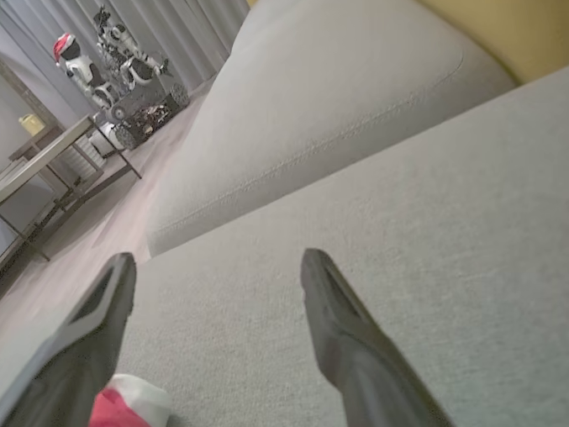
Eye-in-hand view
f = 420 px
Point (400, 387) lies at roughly 3 inches from the camera.
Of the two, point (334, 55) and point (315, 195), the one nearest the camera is point (315, 195).
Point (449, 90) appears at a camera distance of 20 inches.
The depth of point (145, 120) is 127 inches.
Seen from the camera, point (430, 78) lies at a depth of 21 inches.
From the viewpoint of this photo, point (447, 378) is 7 inches away.
